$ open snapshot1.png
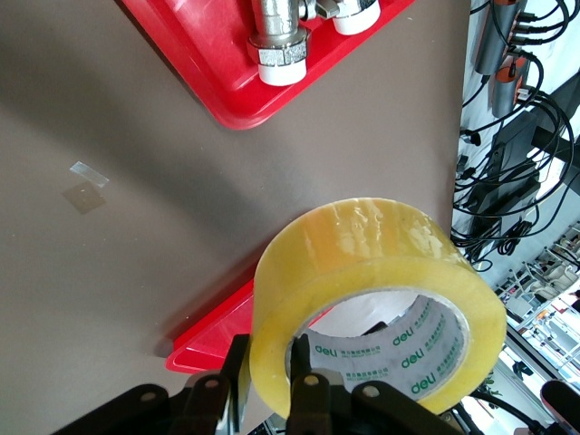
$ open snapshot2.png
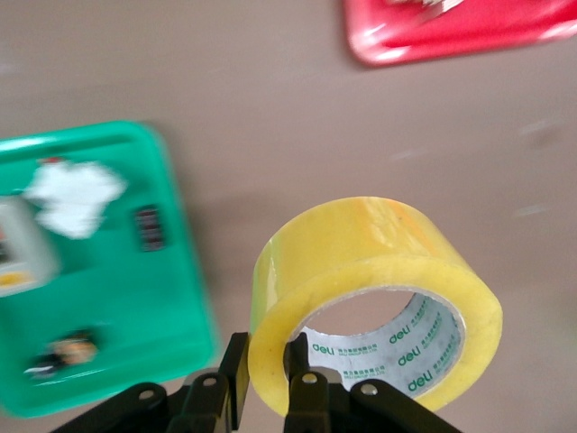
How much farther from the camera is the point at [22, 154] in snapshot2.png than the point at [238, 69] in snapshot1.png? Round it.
6 centimetres
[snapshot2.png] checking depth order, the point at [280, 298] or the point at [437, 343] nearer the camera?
the point at [280, 298]
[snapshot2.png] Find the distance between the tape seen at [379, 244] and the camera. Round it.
13 centimetres
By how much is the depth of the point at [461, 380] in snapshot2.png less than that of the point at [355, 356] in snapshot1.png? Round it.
4 centimetres
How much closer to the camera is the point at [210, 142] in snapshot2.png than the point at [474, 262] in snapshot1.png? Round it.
68 centimetres
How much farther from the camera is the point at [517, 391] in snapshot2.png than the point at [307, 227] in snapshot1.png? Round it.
51 centimetres
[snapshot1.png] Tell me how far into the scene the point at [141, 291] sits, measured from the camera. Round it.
43 centimetres
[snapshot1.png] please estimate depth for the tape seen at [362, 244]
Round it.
14 centimetres
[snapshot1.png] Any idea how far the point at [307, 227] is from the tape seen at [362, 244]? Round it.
3 centimetres
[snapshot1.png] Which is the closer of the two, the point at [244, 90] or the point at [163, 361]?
the point at [244, 90]
